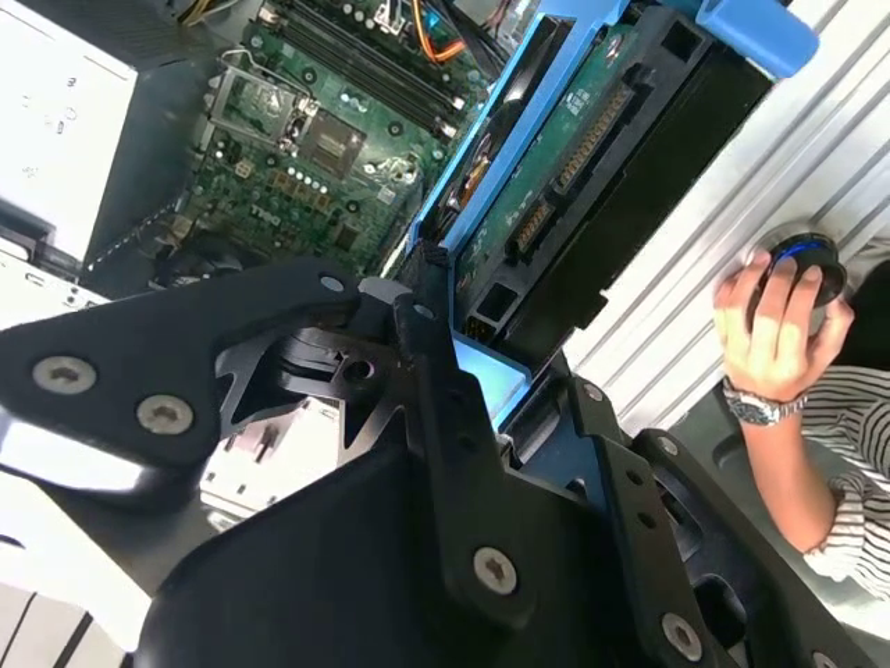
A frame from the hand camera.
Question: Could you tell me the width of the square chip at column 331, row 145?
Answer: Approx. 4.3 centimeters.

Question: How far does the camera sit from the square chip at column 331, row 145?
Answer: Approx. 43.9 centimeters.

